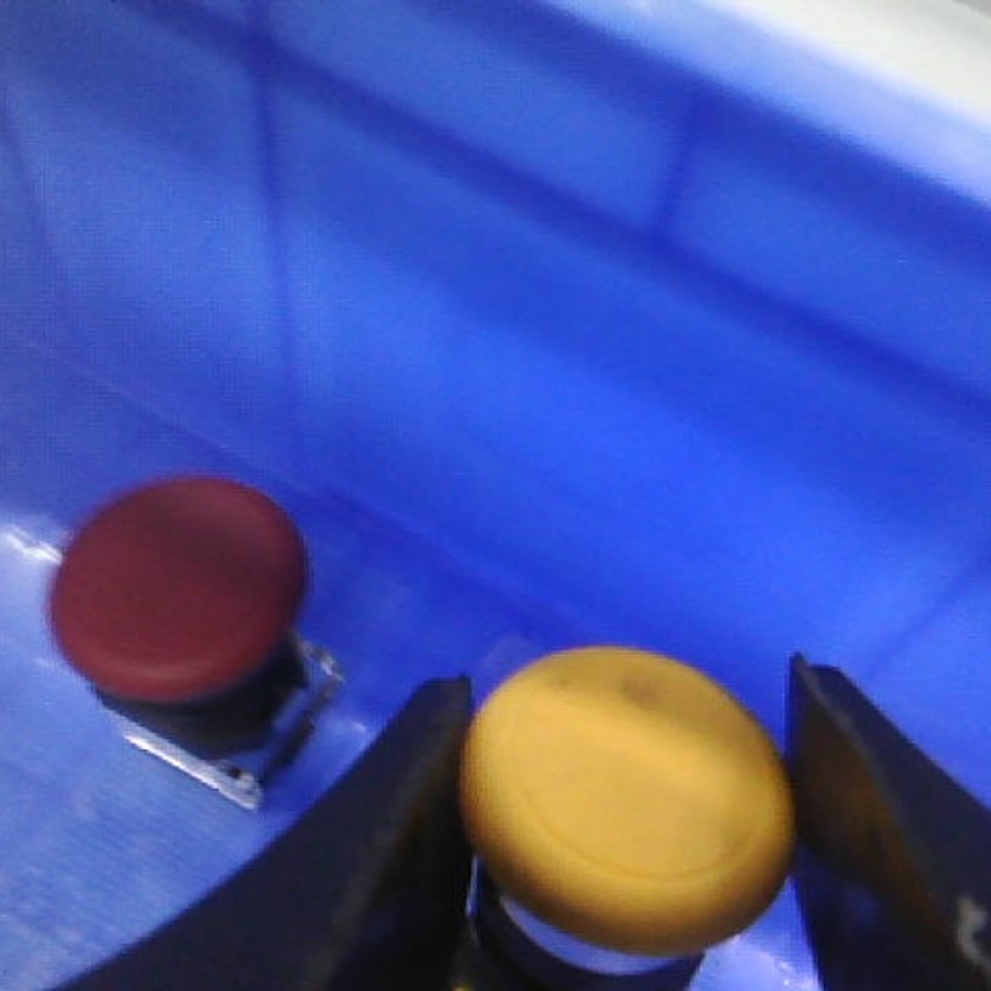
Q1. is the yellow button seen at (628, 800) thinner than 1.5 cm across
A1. No

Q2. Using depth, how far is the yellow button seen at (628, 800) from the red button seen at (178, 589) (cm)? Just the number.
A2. 9.2

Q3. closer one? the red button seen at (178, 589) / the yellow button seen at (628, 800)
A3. yellow button

